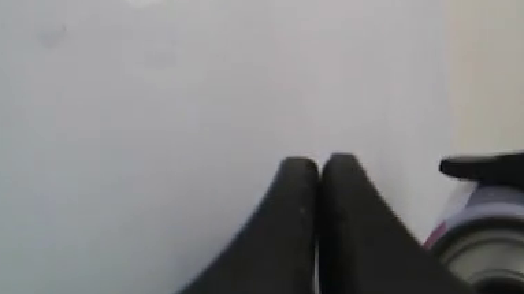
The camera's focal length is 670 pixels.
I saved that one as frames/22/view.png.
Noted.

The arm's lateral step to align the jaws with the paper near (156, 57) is 0.07 m left.
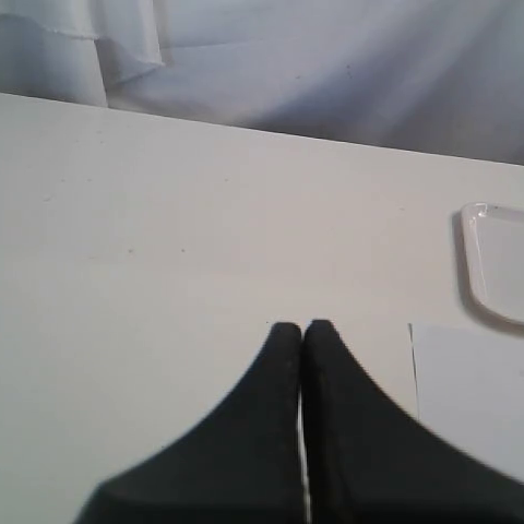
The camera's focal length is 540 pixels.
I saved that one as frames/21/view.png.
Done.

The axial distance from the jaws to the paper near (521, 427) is 0.19 m.
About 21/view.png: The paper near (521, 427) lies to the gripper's right.
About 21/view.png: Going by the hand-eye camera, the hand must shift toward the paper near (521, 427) down.
